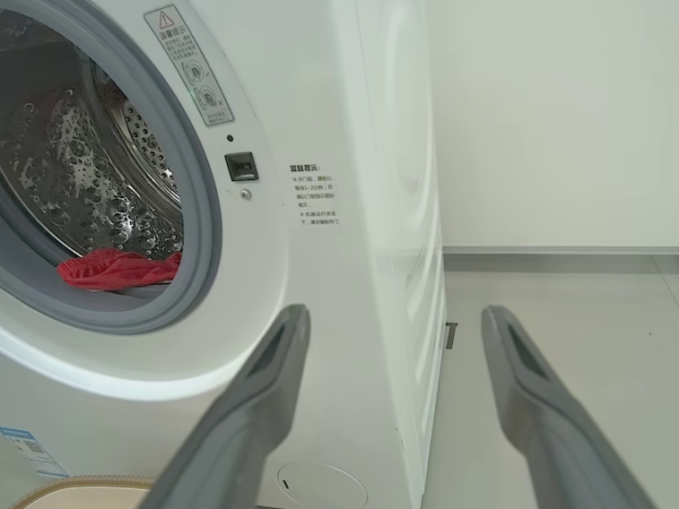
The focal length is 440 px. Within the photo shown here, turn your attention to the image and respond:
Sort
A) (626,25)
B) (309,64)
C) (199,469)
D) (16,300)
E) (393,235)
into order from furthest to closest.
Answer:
(626,25) → (16,300) → (393,235) → (309,64) → (199,469)

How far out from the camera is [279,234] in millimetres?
342

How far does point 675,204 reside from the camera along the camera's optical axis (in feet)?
2.601

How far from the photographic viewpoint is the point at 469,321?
2.787 feet

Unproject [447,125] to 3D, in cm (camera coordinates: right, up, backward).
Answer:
(20.1, 24.3, -85.1)

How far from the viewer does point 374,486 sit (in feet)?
1.496

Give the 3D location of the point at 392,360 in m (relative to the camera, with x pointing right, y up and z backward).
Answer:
(0.044, -0.092, -0.374)

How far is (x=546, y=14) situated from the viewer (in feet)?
2.383

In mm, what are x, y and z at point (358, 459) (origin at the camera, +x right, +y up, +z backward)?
(17, -213, -437)

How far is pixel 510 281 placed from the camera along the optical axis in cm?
94.8

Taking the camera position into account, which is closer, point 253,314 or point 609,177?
point 253,314

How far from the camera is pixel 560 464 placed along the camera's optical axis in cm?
6.2

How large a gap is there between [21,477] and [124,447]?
29.5 cm

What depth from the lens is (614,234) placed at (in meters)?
0.848

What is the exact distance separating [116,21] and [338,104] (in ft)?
0.536

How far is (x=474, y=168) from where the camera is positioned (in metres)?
0.872

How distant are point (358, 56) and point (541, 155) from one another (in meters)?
0.645

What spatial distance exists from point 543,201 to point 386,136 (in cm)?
61.9

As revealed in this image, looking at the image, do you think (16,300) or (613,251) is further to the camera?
(613,251)

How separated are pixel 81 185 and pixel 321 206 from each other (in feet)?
1.662

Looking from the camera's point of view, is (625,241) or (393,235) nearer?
(393,235)

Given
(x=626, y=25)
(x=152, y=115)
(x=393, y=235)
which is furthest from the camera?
(x=626, y=25)

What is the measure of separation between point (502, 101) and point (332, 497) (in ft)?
2.330
